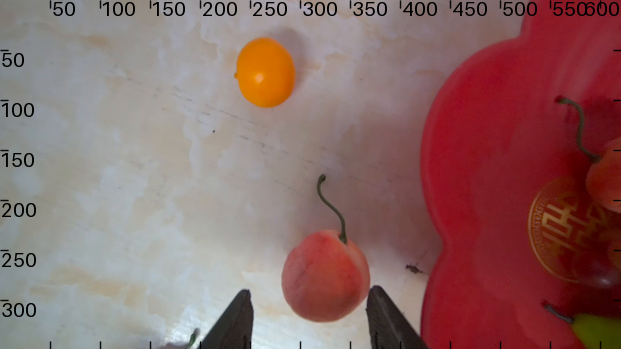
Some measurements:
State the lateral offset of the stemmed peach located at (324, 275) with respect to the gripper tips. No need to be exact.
right: 7 millimeters
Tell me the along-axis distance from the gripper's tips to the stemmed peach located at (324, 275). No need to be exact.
8 millimeters
